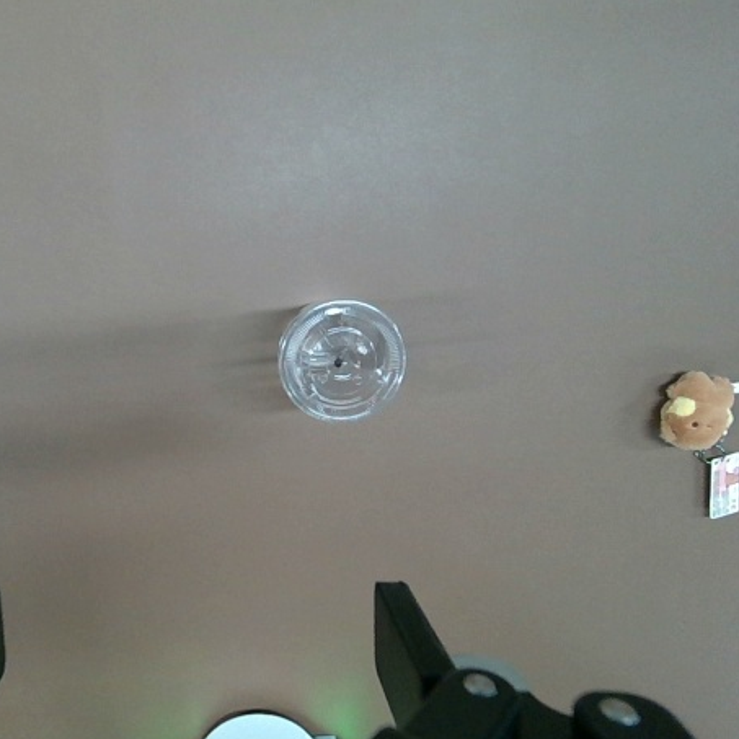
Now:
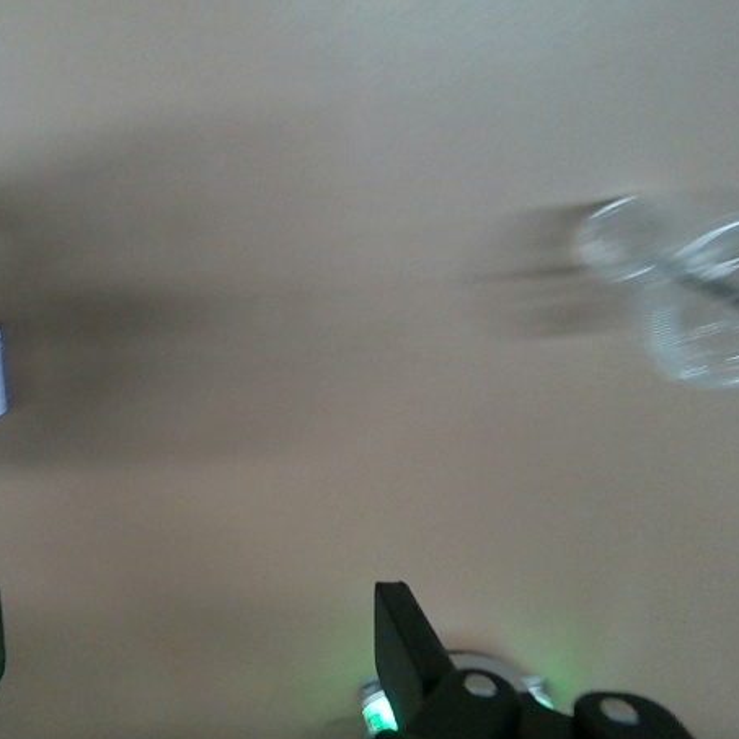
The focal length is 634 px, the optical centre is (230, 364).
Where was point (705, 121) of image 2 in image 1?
[355, 252]
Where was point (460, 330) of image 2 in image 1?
[213, 405]
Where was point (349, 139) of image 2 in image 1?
[114, 262]
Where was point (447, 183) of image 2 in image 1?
[187, 293]
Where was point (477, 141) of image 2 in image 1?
[204, 264]
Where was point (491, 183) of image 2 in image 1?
[219, 293]
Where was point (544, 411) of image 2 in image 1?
[288, 472]
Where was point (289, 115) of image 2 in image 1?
[70, 245]
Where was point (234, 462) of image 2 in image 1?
[44, 525]
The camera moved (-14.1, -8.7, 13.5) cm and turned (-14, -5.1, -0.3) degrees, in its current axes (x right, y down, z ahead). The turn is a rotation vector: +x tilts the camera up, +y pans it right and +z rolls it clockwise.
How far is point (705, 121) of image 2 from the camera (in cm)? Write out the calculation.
In image 1: (355, 252)
Lens distortion: small
Without the rotation = (355, 252) rotated by (14, 5.1, 0.3) degrees = (429, 77)
Parallax in x = 429 − 705 = -276 px
Pixels from centre = 429 − 230 = 199 px
Depth = (focal length × move right − pixels from centre × move ahead) ÷ parallax = (634 × (-14.1) − 199 × 13.5) ÷ (-276) = (-8939.4 − 2686.5) ÷ (-276) = -11625.9 ÷ (-276) = 42.1 cm
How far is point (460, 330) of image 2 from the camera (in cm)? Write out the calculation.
In image 1: (213, 405)
Lens distortion: small
Without the rotation = (213, 405) rotated by (14, 5.1, 0.3) degrees = (270, 249)
Parallax in x = 270 − 460 = -190 px
Pixels from centre = 270 − 230 = 40 px
Depth = (focal length × move right − pixels from centre × move ahead) ÷ parallax = (634 × (-14.1) − 40 × 13.5) ÷ (-190) = (-8939.4 − 540) ÷ (-190) = -9479.4 ÷ (-190) = 49.9 cm
